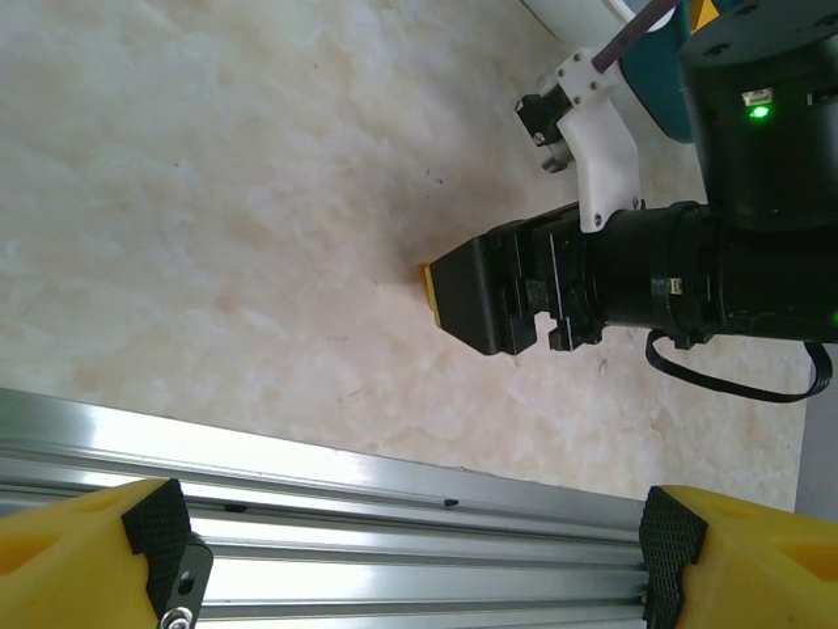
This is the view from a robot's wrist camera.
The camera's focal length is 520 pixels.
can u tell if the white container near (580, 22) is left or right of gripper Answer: Right.
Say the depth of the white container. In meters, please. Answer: About 0.369 m.
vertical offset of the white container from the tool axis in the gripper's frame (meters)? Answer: Up by 0.102 m.
